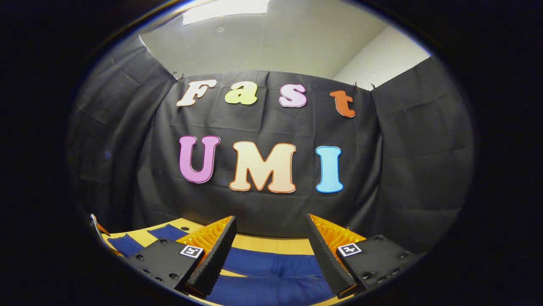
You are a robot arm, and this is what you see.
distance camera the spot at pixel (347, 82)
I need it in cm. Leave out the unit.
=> 123.5
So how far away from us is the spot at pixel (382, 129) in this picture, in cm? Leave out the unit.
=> 76.6
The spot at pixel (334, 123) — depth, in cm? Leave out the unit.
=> 78.4
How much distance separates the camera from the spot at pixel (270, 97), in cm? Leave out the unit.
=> 81.0
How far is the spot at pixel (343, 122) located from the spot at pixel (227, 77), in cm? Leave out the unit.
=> 90.4
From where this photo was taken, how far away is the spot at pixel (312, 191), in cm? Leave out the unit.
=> 69.5
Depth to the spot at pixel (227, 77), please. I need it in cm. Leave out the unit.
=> 82.0
